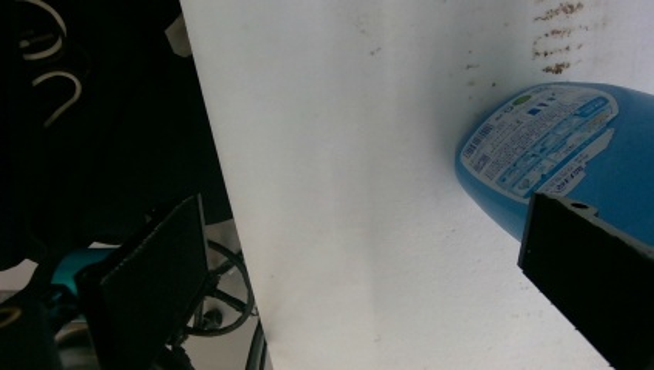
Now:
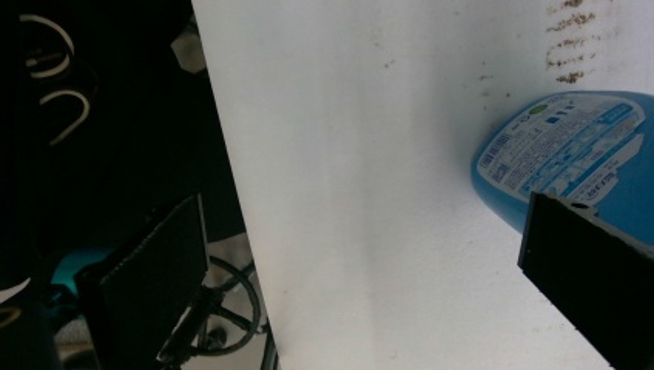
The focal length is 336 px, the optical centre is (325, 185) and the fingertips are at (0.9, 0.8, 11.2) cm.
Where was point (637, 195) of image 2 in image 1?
[602, 189]
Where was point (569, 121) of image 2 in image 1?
[549, 113]
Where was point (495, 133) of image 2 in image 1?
[480, 123]
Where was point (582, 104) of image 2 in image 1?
[563, 96]
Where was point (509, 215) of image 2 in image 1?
[487, 205]
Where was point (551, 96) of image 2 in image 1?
[536, 87]
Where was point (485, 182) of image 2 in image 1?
[466, 172]
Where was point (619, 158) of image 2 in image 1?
[589, 152]
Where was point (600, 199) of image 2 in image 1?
[568, 192]
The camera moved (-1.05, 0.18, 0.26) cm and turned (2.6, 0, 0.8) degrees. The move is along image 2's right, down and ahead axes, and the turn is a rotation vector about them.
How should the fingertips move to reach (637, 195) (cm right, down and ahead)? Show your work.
In image 1: (602, 189)
Lens distortion: small
Without the rotation = (602, 189) rotated by (-2.6, 0, -0.8) degrees = (602, 200)
Shift in x = 602 - 637 = -35 px
Pixels from centre = 602 - 325 = 277 px
Depth = (focal length * move right - pixels from centre * move ahead) / shift = (336 * (-1.05) - 277 * 0.26) / (-35) = (-352.8 - 72.02) / (-35) = -424.82 / (-35) = 12.1 cm
Right of the camera: about 11.4 cm
Down from the camera: about 0.3 cm
From the fingertips = (right, down, depth) - fingertips = (11.4, 0.3, 12.1) - (0.9, 0.8, 11.2) = (10.5, -0.5, 0.9) cm
Between the fingers? no
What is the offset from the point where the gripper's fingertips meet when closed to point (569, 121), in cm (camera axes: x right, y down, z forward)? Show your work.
In image 1: (549, 113)
Lens distortion: small
Without the rotation = (549, 113) rotated by (-2.6, 0, -0.8) degrees = (546, 126)
Shift in x = 546 - 569 = -23 px
Pixels from centre = 546 - 325 = 221 px
Depth = (focal length * move right - pixels from centre * move ahead) / shift = (336 * (-1.05) - 221 * 0.26) / (-23) = (-352.8 - 57.46) / (-23) = -410.26 / (-23) = 17.8 cm
Right of the camera: about 13.1 cm
Down from the camera: about -3.5 cm
From the fingertips = (right, down, depth) - fingertips = (13.1, -3.5, 17.8) - (0.9, 0.8, 11.2) = (12.2, -4.3, 6.6) cm
Between the fingers? no
